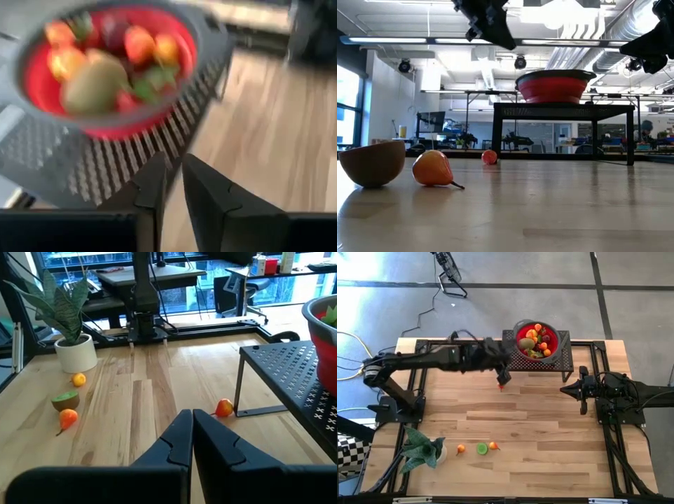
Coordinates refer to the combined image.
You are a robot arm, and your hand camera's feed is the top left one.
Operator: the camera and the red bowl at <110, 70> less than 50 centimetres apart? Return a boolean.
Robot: true
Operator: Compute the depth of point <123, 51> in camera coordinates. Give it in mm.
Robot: roughly 263 millimetres
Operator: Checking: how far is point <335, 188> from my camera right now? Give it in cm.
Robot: roughly 35.3 centimetres
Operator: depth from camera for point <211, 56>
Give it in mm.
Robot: roughly 209 millimetres
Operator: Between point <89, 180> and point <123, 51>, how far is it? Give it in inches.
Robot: roughly 5.9 inches
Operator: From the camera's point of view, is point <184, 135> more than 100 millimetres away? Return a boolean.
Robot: true
